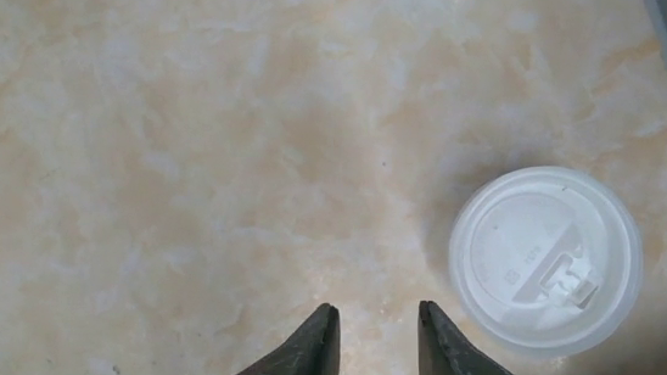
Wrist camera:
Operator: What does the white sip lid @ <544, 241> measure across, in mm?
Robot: 97
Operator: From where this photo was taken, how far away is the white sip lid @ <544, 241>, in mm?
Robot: 269
